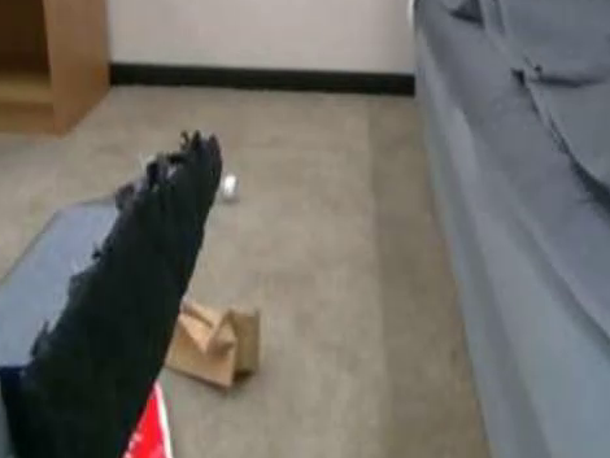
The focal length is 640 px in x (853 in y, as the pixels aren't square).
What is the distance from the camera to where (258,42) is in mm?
1777

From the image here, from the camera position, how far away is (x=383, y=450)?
759 millimetres

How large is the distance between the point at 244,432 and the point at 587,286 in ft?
1.644

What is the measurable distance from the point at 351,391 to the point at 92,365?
0.774m

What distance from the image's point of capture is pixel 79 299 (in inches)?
3.35

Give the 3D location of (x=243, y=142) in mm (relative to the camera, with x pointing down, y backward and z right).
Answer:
(-154, -1521, -135)

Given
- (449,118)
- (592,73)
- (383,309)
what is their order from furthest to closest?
(383,309)
(449,118)
(592,73)

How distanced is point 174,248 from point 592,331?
32.6 centimetres

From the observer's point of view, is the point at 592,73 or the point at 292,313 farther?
the point at 292,313

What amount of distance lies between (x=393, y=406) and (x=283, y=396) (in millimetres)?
141

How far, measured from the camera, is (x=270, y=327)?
0.958 meters

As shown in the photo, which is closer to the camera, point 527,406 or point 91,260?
point 91,260

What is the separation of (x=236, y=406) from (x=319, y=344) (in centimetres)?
14.5

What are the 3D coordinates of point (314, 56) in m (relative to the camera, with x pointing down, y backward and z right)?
(-0.365, -1.779, 0.034)

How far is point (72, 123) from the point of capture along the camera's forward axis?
158.5 cm

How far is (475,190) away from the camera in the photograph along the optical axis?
25.54 inches

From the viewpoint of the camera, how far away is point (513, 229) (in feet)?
1.669

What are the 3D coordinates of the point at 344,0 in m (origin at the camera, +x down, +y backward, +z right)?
(-0.474, -1.726, 0.113)

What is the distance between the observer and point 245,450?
0.772 metres

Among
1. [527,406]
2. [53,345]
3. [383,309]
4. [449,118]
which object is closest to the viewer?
[53,345]

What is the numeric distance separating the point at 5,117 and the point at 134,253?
5.214ft

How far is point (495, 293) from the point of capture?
556mm

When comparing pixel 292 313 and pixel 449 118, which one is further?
pixel 292 313
